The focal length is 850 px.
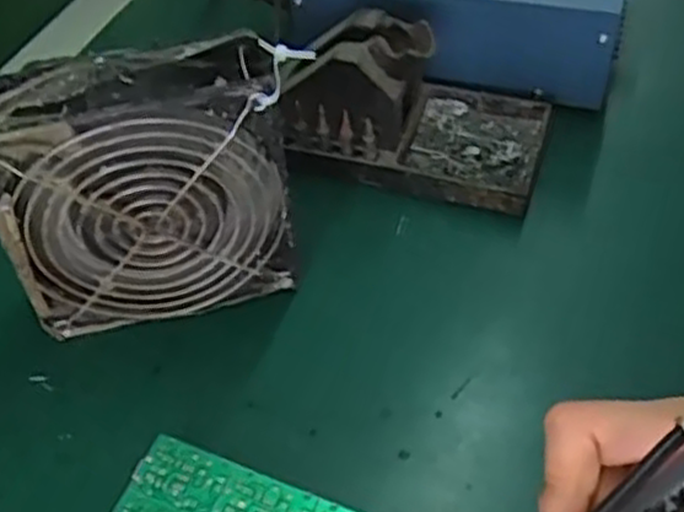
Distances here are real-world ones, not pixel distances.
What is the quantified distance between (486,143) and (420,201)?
0.055 metres

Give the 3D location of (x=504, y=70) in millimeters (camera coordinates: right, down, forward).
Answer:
(89, -102, 471)

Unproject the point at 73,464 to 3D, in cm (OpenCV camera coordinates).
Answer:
(-11.0, 8.6, 34.7)

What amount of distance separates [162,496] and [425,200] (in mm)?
203

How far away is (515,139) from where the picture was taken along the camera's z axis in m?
0.465

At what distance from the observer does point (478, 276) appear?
41.4 centimetres

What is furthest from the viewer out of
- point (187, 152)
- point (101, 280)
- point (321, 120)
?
point (321, 120)

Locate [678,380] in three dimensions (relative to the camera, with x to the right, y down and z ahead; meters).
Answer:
(0.151, 0.055, 0.391)

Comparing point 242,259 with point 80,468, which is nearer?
point 80,468

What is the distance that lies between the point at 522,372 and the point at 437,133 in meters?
0.152

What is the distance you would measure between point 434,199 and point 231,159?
140 millimetres

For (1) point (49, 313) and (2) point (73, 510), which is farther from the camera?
(1) point (49, 313)

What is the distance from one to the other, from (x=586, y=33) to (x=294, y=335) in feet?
0.721

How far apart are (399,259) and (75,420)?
0.170 meters

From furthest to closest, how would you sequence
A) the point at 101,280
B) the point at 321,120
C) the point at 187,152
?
1. the point at 321,120
2. the point at 101,280
3. the point at 187,152

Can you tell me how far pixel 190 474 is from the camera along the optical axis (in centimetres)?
33.0

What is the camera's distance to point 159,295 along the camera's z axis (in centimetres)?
38.5

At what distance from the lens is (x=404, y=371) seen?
1.243ft

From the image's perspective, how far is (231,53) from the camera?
341mm

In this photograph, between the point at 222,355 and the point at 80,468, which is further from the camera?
the point at 222,355

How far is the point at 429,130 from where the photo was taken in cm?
47.3

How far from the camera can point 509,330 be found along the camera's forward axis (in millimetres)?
395

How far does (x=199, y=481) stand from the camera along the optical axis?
32.8 cm
